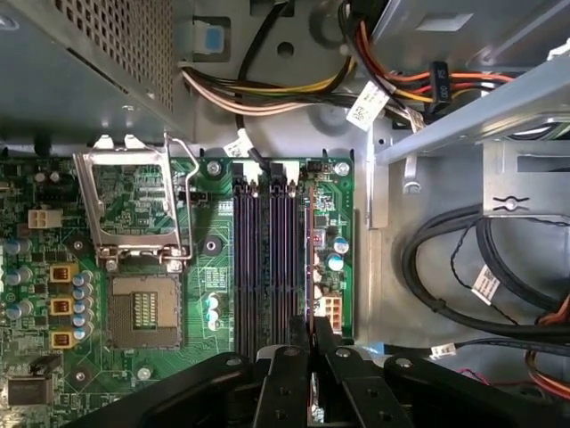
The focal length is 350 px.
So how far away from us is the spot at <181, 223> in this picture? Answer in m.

Roughly 0.193 metres

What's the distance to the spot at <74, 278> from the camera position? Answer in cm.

Roughly 19.2 centimetres

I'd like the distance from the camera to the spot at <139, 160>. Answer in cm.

Roughly 17.4 centimetres

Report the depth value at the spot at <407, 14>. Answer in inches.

Roughly 5.3 inches

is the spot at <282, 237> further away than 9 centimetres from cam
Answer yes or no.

Yes

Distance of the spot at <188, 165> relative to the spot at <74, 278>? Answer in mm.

Roughly 89 millimetres

